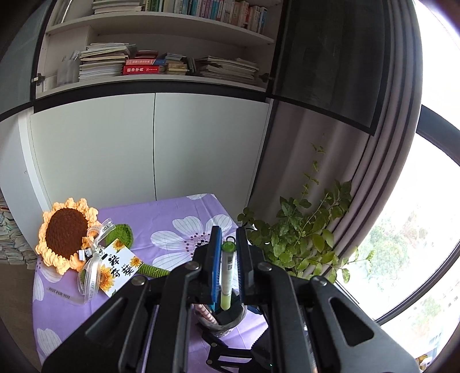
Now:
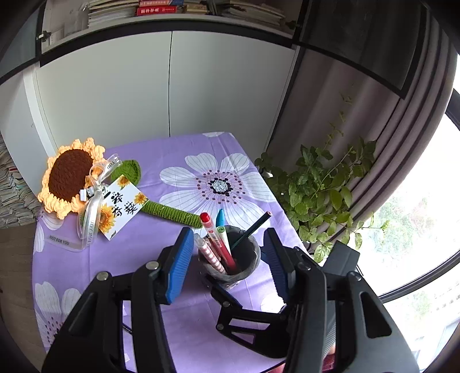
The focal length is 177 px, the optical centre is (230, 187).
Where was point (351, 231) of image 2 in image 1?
[337, 268]
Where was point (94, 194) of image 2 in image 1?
[92, 255]
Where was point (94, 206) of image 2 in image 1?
[93, 267]
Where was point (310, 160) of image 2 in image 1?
[289, 212]
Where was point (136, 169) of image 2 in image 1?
[128, 232]
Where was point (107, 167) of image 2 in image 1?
[102, 230]
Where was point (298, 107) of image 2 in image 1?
[275, 159]
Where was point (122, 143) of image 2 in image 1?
[111, 201]
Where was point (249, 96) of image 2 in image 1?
[229, 154]
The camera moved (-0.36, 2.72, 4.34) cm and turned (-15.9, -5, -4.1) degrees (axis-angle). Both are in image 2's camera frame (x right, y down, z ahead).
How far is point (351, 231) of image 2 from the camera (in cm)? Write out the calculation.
Match in image 1: (337, 268)
Lens distortion: too large to triangulate
Depth ≈ 56.7 cm
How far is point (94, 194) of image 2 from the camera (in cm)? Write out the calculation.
Match in image 1: (92, 255)
Lens distortion: too large to triangulate
Depth ≈ 25.4 cm
